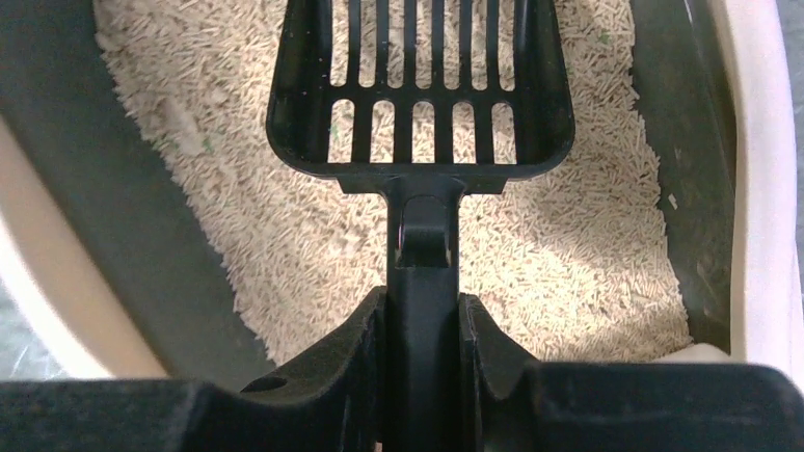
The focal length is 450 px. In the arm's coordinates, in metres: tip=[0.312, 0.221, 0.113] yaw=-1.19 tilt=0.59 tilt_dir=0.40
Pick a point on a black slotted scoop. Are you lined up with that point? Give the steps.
Black slotted scoop: pixel (426, 425)
Where the gripper would land: (431, 303)
Offset right in the picture ≈ 0.001 m
Offset up in the picture ≈ -0.017 m
Picture right, in the arm's axes = (cos(yaw), sin(yaw)) = (cos(-1.19), sin(-1.19)) = (0.372, -0.928)
Picture up, in the arm's axes = (-sin(yaw), cos(yaw)) = (0.928, 0.372)
Move = offset right · picture right + offset up · picture up = 0.001 · (0.372, -0.928) + (-0.017) · (0.928, 0.372) = (-0.015, -0.007) m
Target = tip + move = (0.312, 0.221) + (-0.015, -0.007) = (0.297, 0.214) m
Distance to move = √((-0.015)² + (-0.007)²) = 0.017 m
Lined up (within 0.02 m)? 0.017 < 0.02, so yes
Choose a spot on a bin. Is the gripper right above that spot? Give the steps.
Bin: pixel (114, 275)
Where the gripper would land: (431, 303)
Offset right in the picture ≈ -0.136 m
Offset up in the picture ≈ -0.004 m
Picture right, in the arm's axes = (cos(yaw), sin(yaw)) = (cos(-1.19), sin(-1.19)) = (0.372, -0.928)
Picture up, in the arm's axes = (-sin(yaw), cos(yaw)) = (0.928, 0.372)
Move = offset right · picture right + offset up · picture up = -0.136 · (0.372, -0.928) + (-0.004) · (0.928, 0.372) = (-0.054, 0.125) m
Target = tip + move = (0.312, 0.221) + (-0.054, 0.125) = (0.258, 0.346) m
Distance to move = √((-0.054)² + 0.125²) = 0.136 m
Lined up (within 0.02 m)? 0.136 ≥ 0.02, so no
